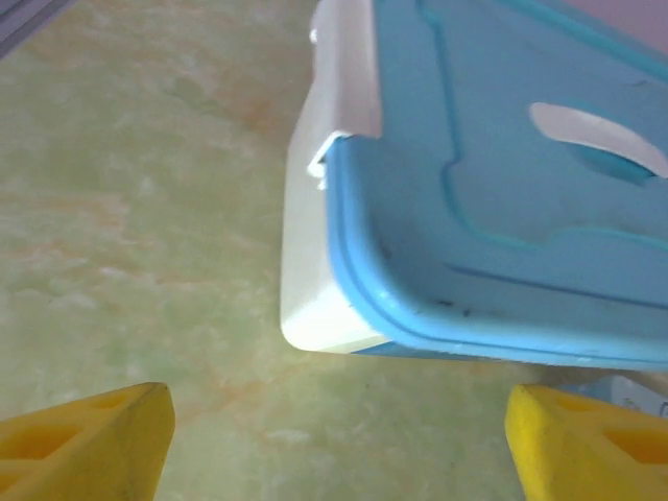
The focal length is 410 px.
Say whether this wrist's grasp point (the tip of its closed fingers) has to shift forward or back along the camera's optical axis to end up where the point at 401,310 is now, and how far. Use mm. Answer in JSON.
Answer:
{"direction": "forward", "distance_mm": 40}

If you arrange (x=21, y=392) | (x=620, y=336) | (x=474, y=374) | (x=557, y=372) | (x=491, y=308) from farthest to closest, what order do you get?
(x=557, y=372) > (x=474, y=374) > (x=21, y=392) > (x=620, y=336) > (x=491, y=308)

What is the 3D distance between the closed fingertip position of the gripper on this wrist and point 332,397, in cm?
21.6

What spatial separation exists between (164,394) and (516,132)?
0.19 meters

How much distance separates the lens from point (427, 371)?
336 mm

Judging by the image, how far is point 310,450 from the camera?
27.7cm

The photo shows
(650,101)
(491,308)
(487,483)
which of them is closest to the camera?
(491,308)

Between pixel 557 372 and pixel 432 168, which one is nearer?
pixel 432 168

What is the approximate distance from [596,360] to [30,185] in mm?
341

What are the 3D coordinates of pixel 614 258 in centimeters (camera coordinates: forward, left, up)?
(18.8, -13.0, -0.4)

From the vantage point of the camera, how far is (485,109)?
0.20m

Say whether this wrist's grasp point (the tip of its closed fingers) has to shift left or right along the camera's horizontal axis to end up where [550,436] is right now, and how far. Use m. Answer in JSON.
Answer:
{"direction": "right", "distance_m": 0.040}

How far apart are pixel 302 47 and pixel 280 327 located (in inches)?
11.69

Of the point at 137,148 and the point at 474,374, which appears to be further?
the point at 474,374

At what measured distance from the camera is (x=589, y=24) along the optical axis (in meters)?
0.28

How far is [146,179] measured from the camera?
30.5 cm

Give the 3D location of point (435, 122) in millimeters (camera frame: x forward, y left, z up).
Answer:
(176, -44, 55)

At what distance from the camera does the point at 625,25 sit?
410mm

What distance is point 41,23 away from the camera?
328mm

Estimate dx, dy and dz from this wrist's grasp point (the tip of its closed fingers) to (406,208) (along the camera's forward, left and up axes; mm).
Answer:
(53, -25, 45)

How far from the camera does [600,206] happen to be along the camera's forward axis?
20.1 centimetres

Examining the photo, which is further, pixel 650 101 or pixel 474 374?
pixel 474 374

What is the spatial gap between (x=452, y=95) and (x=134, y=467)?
0.18 m

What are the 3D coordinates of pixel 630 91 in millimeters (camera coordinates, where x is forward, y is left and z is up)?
(272, -199, 107)

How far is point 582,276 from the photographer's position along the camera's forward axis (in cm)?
17.3

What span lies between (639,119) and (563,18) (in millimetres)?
83
